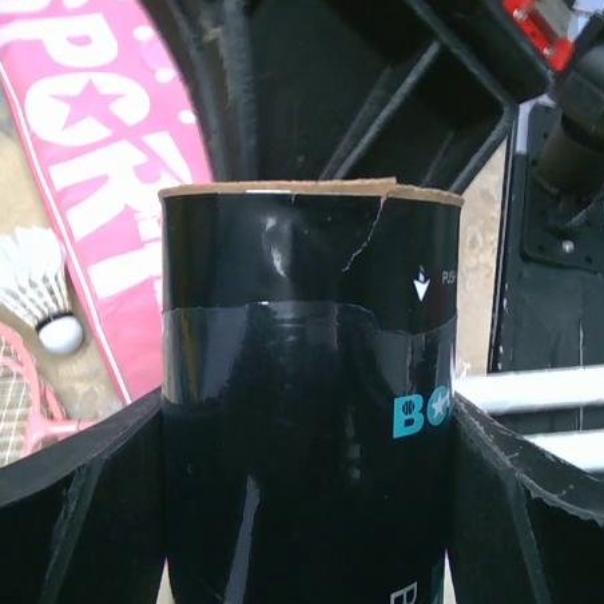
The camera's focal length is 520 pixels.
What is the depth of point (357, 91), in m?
0.110
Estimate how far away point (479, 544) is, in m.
0.098
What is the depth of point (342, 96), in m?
0.108
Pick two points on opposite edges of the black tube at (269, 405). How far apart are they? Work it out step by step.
Physical size: about 5.9 cm
Edges: (163, 405), (448, 405)
Size in pixels = 448 - 163 = 285 px
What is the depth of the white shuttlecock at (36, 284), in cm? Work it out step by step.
Physical size: about 5.2 cm
Edges: (13, 313), (63, 252)
Size in pixels = sqrt((63 - 13)^2 + (313 - 252)^2) = 79 px
Depth = focal length * physical size / size in pixels = 520 * 5.2 / 79 = 34.2 cm
